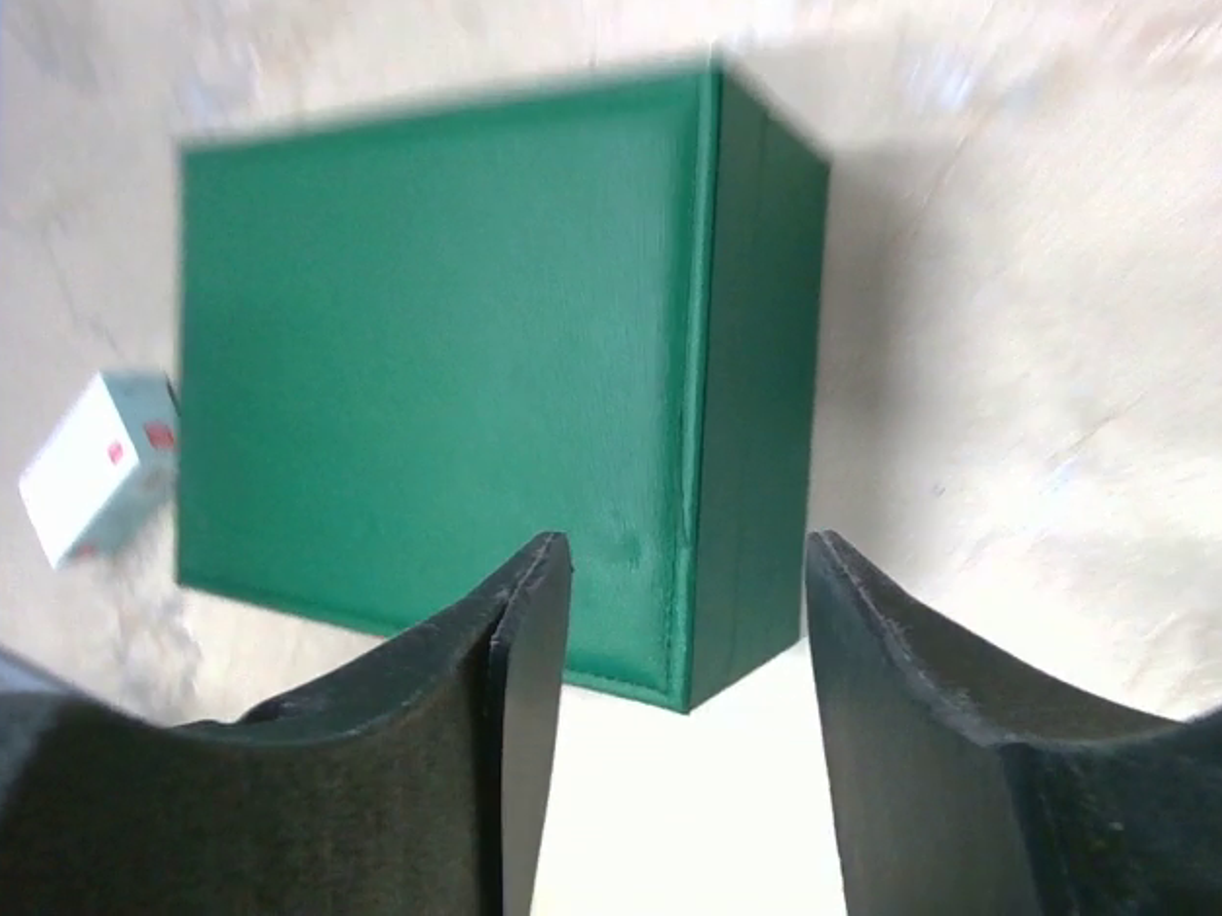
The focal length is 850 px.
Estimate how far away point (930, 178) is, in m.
0.28
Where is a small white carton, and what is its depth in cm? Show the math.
Position in the image: (98, 478)
Opposite edges: (55, 431), (157, 507)
Apparent span = √((157 − 55)² + (507 − 431)²) = 127 px
Real span ≈ 6.6 cm
Distance from the camera = focal length × real span ÷ apparent span = 850 × 6.6 ÷ 127 = 44.2 cm
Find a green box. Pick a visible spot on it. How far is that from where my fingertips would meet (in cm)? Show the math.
Where the fingertips would meet: at (686, 549), depth ≈ 15.0 cm
Green box: at (499, 277), depth ≈ 24.5 cm
Ahead = object depth − fingertip depth = 24.5 − 15.0 = 9.5 cm
Right of the fingertips ≈ -5.5 cm
Down from the fingertips ≈ -6.9 cm
Distance = √(ahead² + right² + down²) = √(9.5² + (-5.5)² + (-6.9)²) = 13.0 cm
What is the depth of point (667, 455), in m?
0.22
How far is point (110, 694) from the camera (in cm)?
51.5
